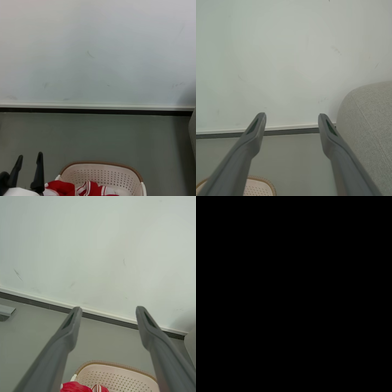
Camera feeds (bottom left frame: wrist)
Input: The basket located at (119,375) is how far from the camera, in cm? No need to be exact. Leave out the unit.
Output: 44
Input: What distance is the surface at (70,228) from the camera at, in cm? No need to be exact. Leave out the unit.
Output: 53
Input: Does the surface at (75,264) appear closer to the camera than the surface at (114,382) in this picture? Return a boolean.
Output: False
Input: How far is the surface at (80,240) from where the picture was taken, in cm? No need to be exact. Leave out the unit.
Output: 55
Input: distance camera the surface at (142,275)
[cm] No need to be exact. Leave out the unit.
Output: 60
